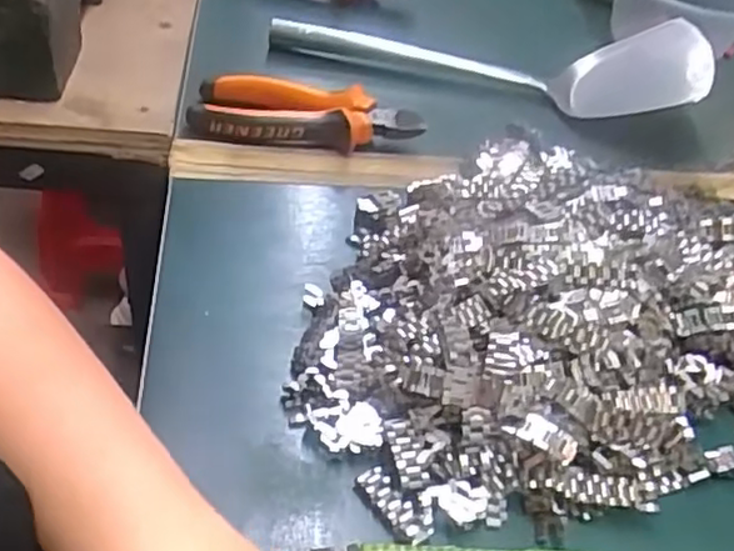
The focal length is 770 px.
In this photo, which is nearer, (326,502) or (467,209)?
(326,502)

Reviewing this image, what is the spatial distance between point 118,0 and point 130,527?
0.57 metres

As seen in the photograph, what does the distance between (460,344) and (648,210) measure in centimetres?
16.1

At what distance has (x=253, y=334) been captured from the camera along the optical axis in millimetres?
394

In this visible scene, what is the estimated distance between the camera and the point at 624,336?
38.9 cm

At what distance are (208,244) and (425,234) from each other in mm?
123

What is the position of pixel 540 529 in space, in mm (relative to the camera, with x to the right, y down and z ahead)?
(73, 110, 336)

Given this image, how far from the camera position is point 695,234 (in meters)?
0.45

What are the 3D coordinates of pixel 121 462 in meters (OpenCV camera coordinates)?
(-0.084, 0.064, 0.249)

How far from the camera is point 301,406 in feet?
1.17

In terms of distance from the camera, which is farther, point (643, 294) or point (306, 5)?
point (306, 5)

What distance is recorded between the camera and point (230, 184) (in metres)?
0.48

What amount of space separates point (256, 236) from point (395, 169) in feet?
0.36

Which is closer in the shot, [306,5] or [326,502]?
[326,502]

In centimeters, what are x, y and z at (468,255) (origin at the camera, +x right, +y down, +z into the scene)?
(5.1, -1.0, 41.8)

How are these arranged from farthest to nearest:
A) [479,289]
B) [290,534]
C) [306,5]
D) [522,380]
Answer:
[306,5] → [479,289] → [522,380] → [290,534]

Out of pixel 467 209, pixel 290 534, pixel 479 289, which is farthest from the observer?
pixel 467 209

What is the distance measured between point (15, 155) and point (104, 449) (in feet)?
1.12

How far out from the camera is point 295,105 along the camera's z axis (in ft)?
1.70

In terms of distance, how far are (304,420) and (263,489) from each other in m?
0.04

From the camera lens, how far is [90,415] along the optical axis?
0.26 meters

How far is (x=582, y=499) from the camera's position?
344 mm

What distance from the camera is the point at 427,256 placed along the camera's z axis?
0.41 m
